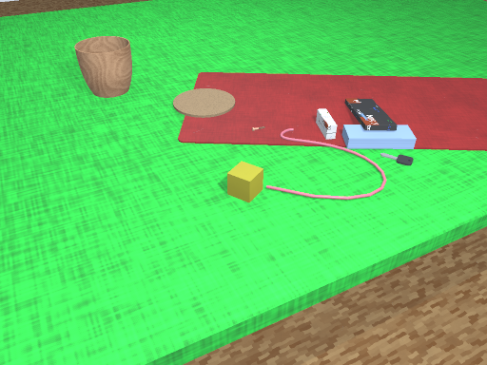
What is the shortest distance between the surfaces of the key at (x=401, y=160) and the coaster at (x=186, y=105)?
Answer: roughly 25 centimetres
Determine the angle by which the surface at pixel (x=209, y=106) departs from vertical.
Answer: roughly 90°
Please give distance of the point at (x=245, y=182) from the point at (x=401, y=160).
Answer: roughly 23 centimetres
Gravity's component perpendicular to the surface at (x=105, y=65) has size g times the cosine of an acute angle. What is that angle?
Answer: roughly 88°
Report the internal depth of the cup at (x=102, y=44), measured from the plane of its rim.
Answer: roughly 8 centimetres
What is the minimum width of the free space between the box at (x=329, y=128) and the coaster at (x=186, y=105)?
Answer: roughly 14 centimetres
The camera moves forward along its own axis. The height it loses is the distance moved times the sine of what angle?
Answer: roughly 36°
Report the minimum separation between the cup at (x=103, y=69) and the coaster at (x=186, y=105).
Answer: roughly 9 centimetres
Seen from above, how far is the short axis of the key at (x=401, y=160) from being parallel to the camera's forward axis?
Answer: roughly 29°
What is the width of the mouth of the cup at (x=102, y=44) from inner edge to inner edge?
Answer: roughly 9 centimetres
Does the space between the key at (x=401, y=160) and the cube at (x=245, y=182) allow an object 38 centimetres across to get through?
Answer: nope
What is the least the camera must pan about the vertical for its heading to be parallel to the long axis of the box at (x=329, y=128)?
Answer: roughly 9°
